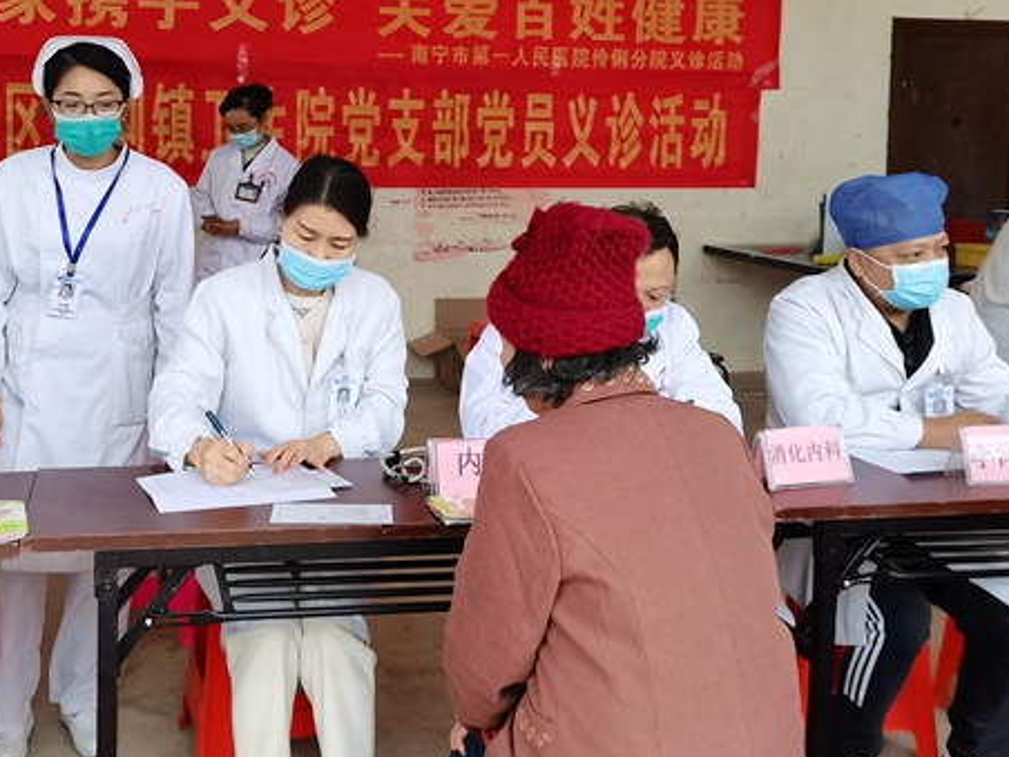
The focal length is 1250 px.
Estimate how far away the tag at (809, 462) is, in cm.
232.7
